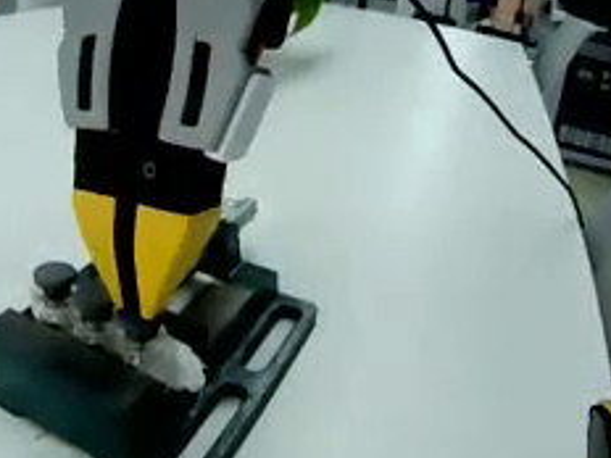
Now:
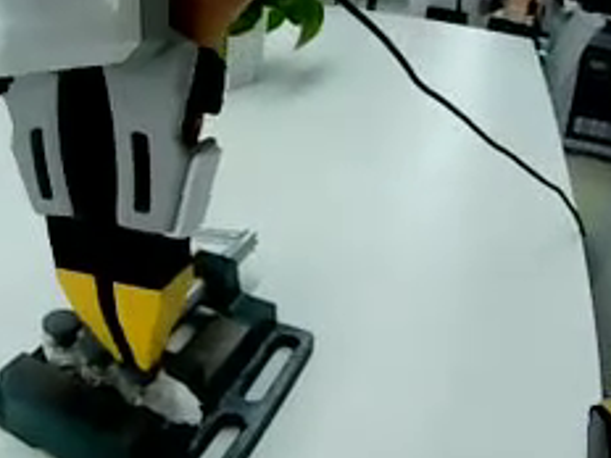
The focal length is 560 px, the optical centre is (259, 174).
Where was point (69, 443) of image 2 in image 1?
[58, 409]
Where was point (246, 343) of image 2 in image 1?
[247, 310]
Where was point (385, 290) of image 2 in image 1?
[387, 267]
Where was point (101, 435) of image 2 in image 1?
[94, 398]
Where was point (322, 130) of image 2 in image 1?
[317, 114]
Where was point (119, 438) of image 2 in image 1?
[115, 401]
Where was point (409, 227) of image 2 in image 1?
[408, 208]
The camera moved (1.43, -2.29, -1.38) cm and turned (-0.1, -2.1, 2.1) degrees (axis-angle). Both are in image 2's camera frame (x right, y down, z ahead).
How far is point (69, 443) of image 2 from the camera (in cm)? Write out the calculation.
Same point in image 1: (58, 409)
Lens distortion: too large to triangulate
Depth by eye ≈ 21.8 cm
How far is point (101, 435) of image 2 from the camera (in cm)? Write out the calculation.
Same point in image 1: (94, 398)
Lens distortion: too large to triangulate
Depth by eye ≈ 20.6 cm
